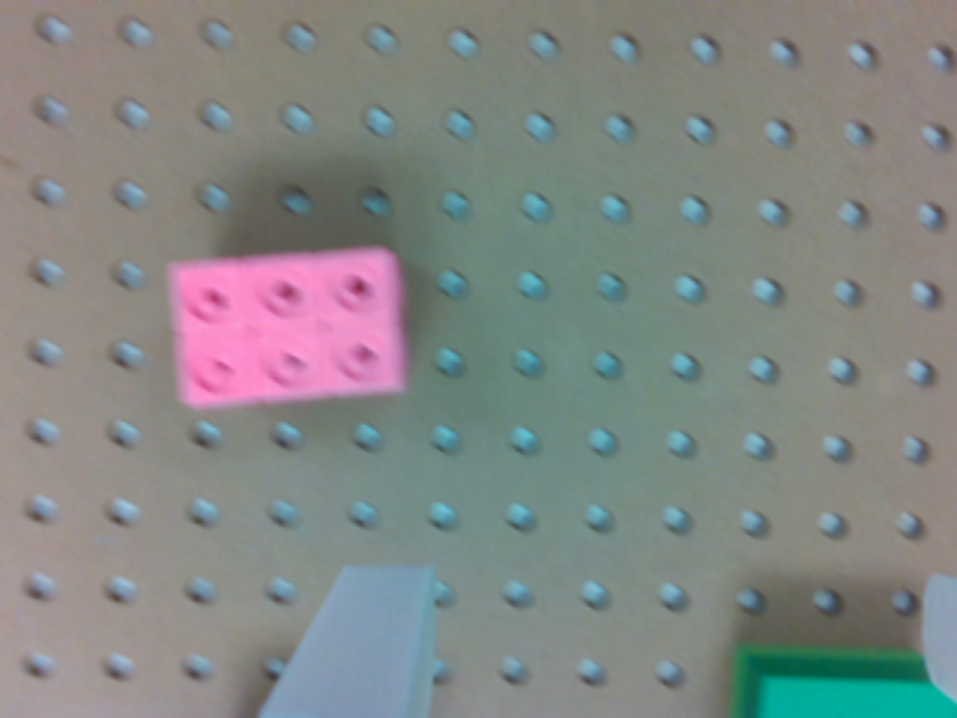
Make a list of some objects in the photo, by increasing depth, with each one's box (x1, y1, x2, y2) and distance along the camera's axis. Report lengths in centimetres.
pink toy block: [170, 260, 242, 332]; 25.3 cm
pink toy block: [242, 254, 320, 326]; 25.3 cm
pink toy block: [179, 326, 254, 407]; 25.4 cm
pink toy block: [254, 323, 332, 401]; 25.4 cm
pink toy block: [332, 323, 407, 395]; 25.6 cm
pink toy block: [317, 248, 404, 326]; 25.7 cm
green plastic tray: [733, 646, 957, 718]; 27.0 cm

